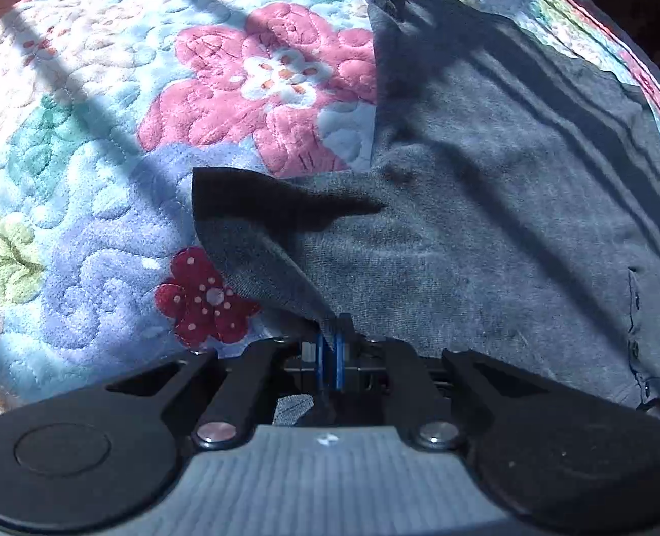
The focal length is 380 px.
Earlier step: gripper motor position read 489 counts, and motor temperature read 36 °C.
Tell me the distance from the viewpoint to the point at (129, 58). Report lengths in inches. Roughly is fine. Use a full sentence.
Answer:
The point at (129, 58) has a depth from the camera of 7 inches.
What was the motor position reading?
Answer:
489 counts
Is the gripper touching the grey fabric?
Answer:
Yes, the gripper is holding part of the grey fabric between its fingers.
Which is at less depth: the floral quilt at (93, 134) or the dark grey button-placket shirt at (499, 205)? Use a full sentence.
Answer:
Of the floral quilt at (93, 134) and the dark grey button-placket shirt at (499, 205), the camera is closer to the floral quilt.
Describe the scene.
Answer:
A black and grey gripper is pinching a dark grey garment that lies on a colourful quilt. The quilt has pink, red, blue and green patterns with flowers, and strips of sunlight and shadow fall across everything.
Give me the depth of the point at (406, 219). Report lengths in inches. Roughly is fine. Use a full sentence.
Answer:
From where the picture was taken, the point at (406, 219) is about 7 inches away.
